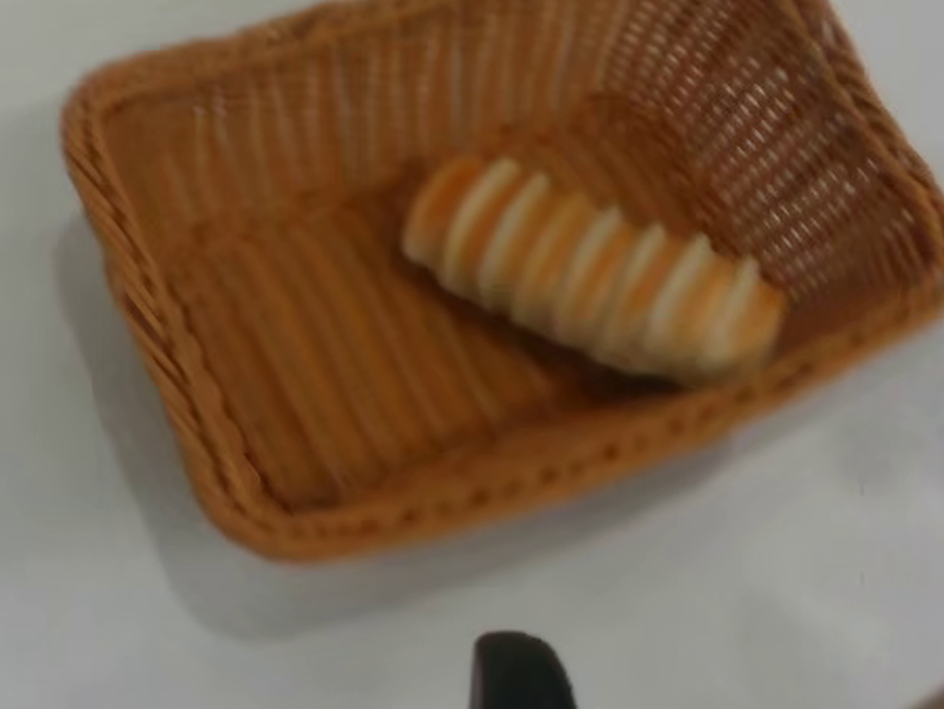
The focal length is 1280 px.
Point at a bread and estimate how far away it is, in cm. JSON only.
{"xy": [645, 298], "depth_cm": 46.8}
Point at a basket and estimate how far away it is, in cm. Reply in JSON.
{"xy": [651, 57], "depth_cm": 54.8}
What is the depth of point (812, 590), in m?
0.51
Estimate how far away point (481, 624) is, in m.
0.48
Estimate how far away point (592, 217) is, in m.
0.48
